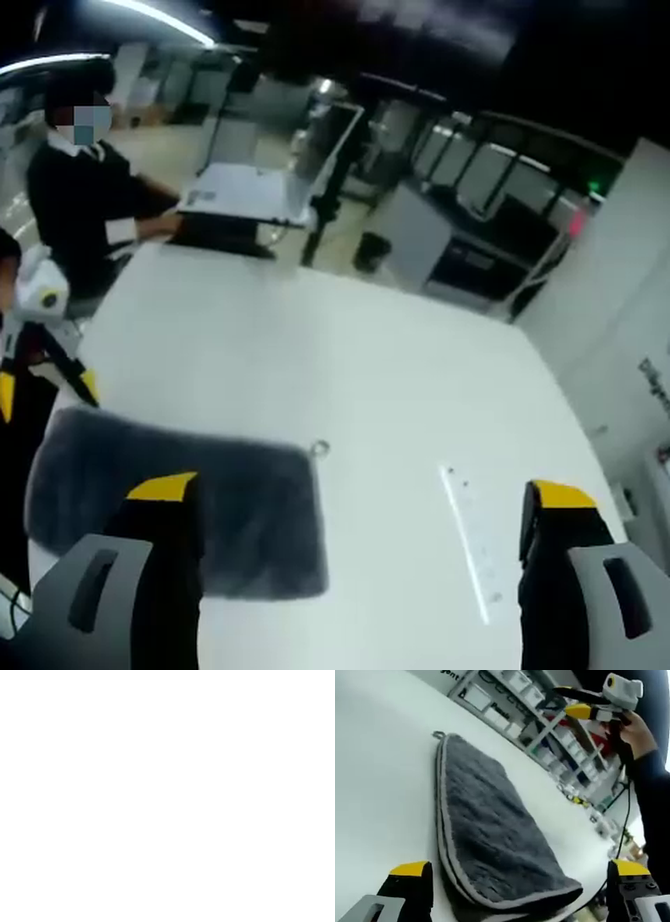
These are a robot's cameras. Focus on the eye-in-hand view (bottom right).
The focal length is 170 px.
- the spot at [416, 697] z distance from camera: 0.52m
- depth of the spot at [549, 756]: 3.20m
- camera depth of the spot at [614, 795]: 1.92m
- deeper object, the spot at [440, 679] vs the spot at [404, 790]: The spot at [440, 679]
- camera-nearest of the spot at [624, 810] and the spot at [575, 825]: The spot at [575, 825]
